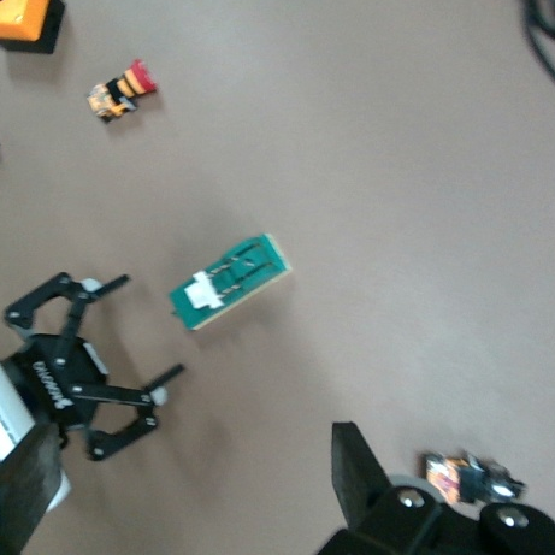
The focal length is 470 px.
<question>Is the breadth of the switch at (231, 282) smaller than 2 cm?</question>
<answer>no</answer>
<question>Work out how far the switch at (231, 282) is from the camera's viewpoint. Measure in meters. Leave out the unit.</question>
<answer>0.459</answer>
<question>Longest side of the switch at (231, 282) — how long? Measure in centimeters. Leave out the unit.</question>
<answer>12.4</answer>
